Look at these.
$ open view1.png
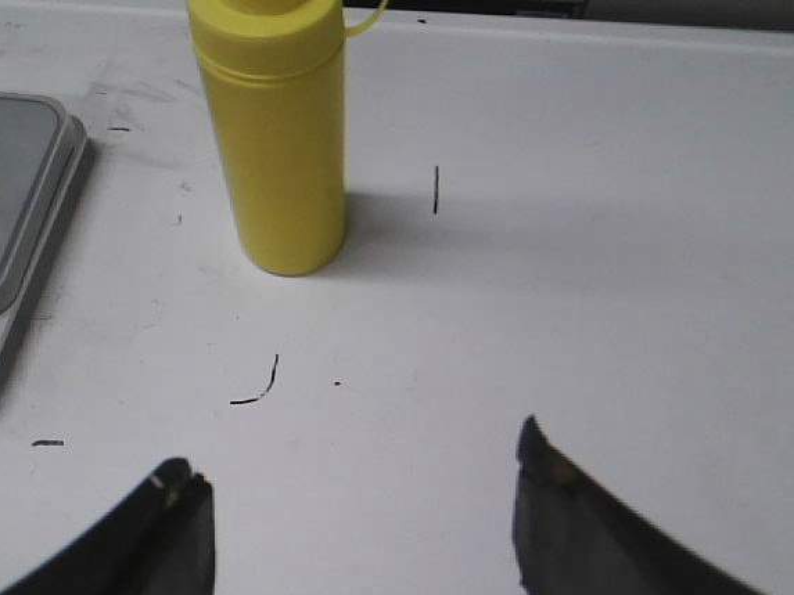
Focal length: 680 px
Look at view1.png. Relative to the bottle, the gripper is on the right.
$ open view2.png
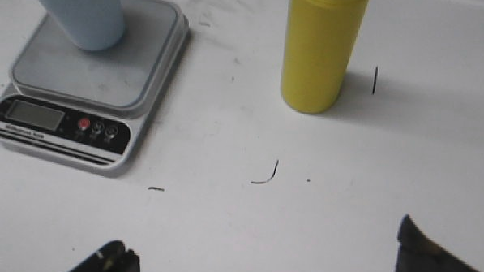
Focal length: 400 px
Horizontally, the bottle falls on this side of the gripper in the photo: right
